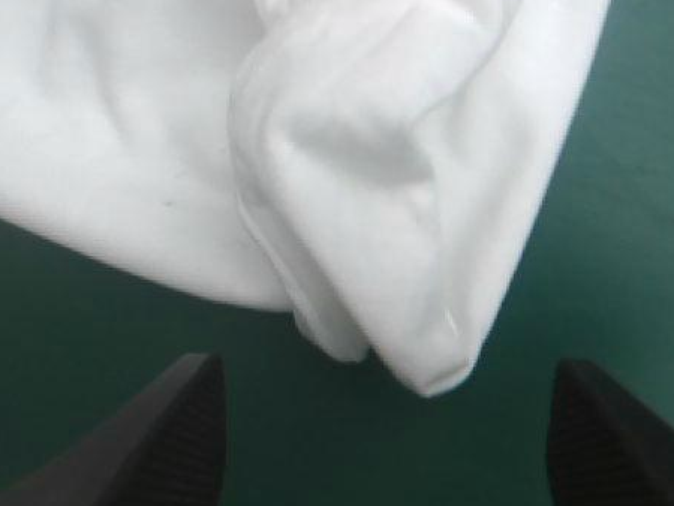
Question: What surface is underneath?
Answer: It is a plain, dark green surface.

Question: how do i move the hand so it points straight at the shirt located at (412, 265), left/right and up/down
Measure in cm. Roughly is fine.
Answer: 1cm to the right; 1cm up

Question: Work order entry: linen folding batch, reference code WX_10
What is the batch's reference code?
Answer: The reference code is WX_10.

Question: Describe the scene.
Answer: A piece of white fabric lies bunched and folded, with a corner pointing toward the bottom of the view. Two dark, blurry gripper fingers reach in from the lower left and lower right. The background is dark green.

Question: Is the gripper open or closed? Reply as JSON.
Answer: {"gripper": "open"}

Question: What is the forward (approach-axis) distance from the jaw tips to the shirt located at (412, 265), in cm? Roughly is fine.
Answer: 3cm

